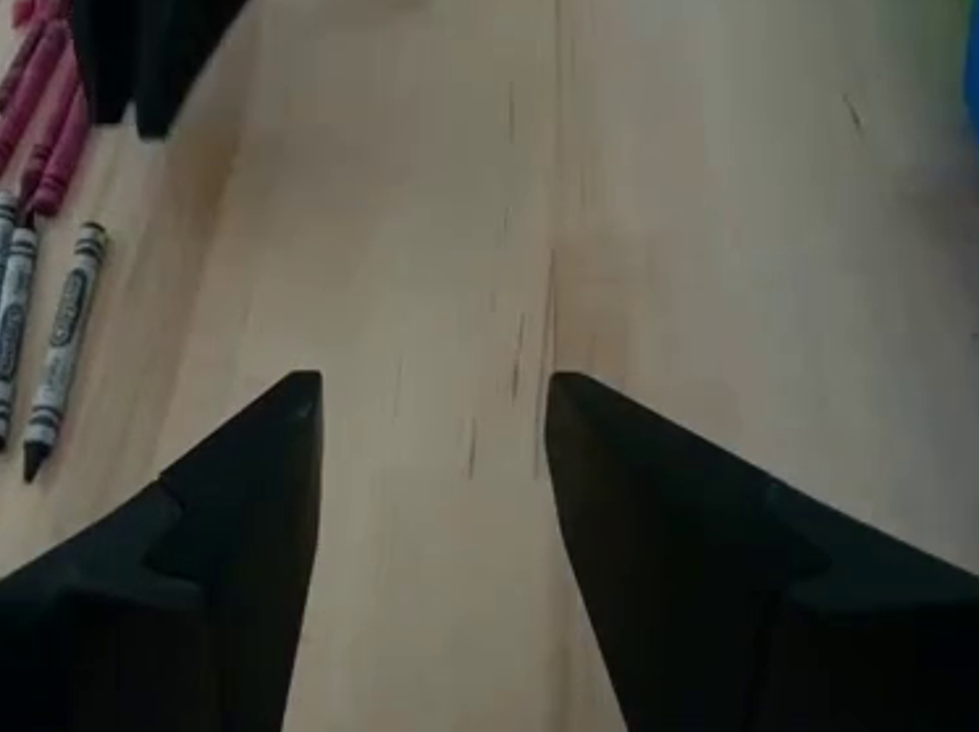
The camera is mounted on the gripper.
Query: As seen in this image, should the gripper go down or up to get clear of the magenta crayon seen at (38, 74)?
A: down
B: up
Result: A
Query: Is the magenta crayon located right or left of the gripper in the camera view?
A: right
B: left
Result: B
